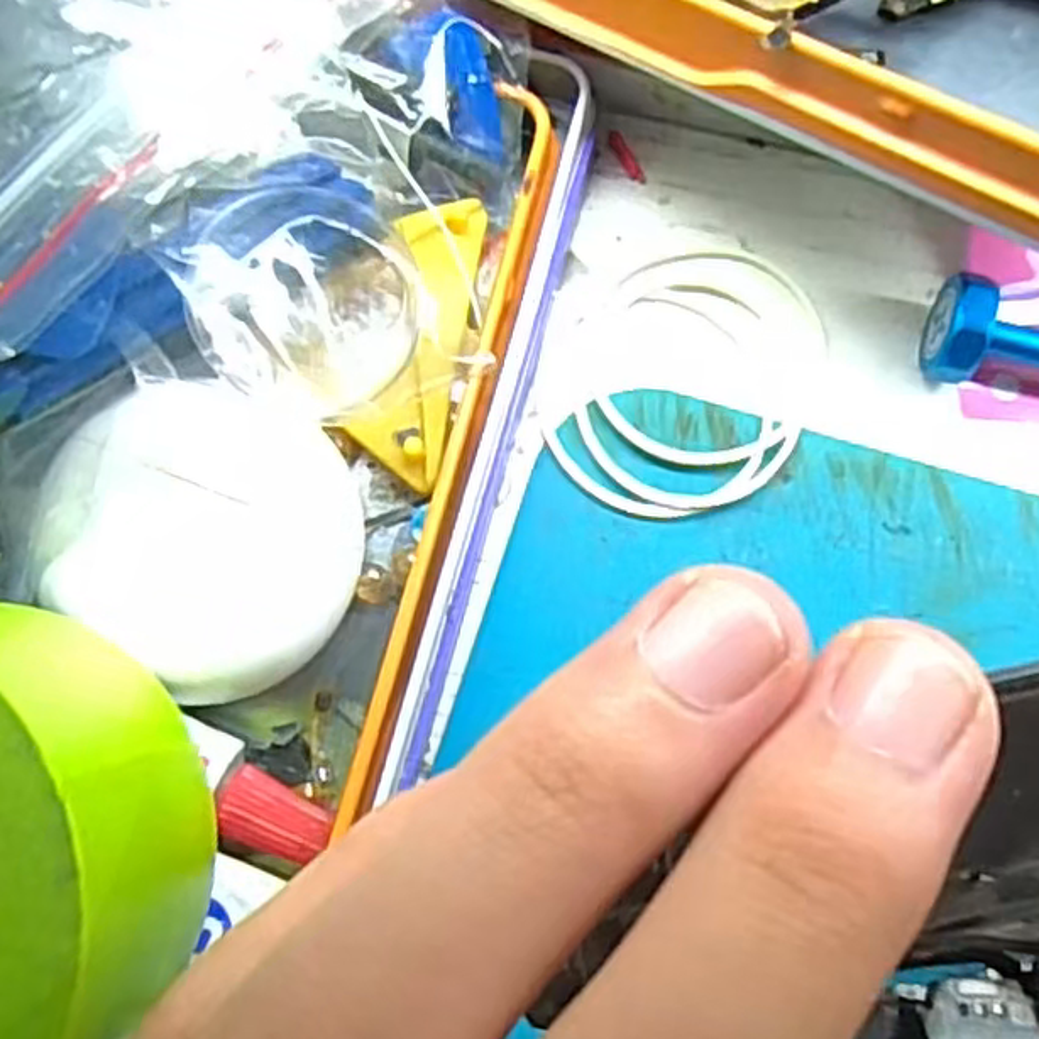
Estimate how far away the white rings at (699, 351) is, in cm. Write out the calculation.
Opposite edges: (540, 402), (809, 401)
Physical span ≈ 4.5 cm
Span in pixels = √((809 - 540)² + (402 - 401)²) = 269 px
Focal length ≈ 1040 px
Depth = focal length · physical span / span in pixels = 1040 · 4.5 / 269 = 17.4 cm
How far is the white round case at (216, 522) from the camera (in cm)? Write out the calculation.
Opposite edges: (29, 541), (364, 541)
Physical span ≈ 4.9 cm
Span in pixels = 364 - 29 = 335 px
Depth = focal length · physical span / span in pixels = 1040 · 4.9 / 335 = 15.2 cm
